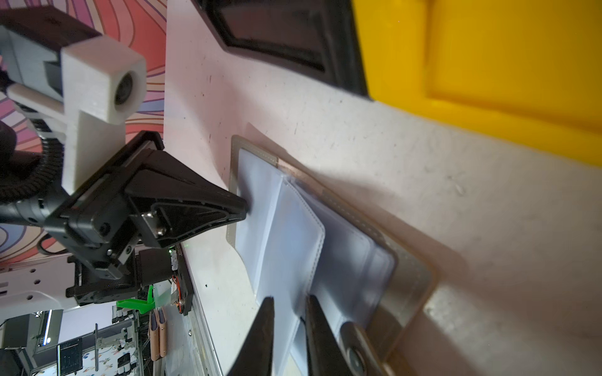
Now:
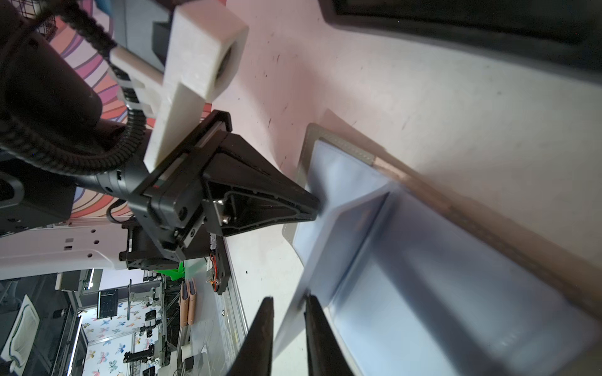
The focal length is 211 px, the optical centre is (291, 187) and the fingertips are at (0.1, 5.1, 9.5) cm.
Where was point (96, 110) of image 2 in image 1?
[7, 143]
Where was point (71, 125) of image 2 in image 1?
out of view
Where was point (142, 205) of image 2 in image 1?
[59, 227]
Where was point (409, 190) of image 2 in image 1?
[301, 183]
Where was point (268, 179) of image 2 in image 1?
[194, 187]
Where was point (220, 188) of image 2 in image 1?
[146, 201]
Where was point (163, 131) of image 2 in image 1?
[75, 155]
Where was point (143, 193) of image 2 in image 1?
[60, 215]
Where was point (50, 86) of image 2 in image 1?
out of view
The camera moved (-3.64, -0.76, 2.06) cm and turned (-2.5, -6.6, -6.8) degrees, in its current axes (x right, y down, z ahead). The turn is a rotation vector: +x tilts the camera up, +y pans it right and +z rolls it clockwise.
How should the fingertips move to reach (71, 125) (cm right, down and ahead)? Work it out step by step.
Same point in image 1: out of view, so can't triangulate
Estimated depth ~ 13.4 cm
Right of the camera ~ -14.0 cm
Down from the camera ~ -3.7 cm
Offset = (right, down, depth) - fingertips = (-14.0, -3.7, 13.4) - (0.1, 5.1, 9.5) = (-14.1, -8.8, 3.9) cm
Is that point where the fingertips would close? no
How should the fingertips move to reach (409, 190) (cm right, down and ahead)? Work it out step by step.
Same point in image 1: (301, 183)
Lens distortion: small
Without the rotation = (301, 183) rotated by (2.5, 6.6, 6.8) degrees = (327, 176)
Shift in x = 327 - 409 = -82 px
Pixels from centre = 327 - 291 = 36 px
Depth = (focal length * move right - pixels from centre * move ahead) / shift = (211 * (-3.64) - 36 * 2.06) / (-82) = (-768.04 - 74.16) / (-82) = -842.2 / (-82) = 10.3 cm
Right of the camera = (x - centre x) * depth / focal length = (409 - 291) * 10.3 / 211 = 5.8 cm
Down from the camera = (y - centre y) * depth / focal length = (190 - 187) * 10.3 / 211 = 0.1 cm
Offset = (right, down, depth) - fingertips = (5.8, 0.1, 10.3) - (0.1, 5.1, 9.5) = (5.7, -5.0, 0.8) cm
Is that point where the fingertips would close? no
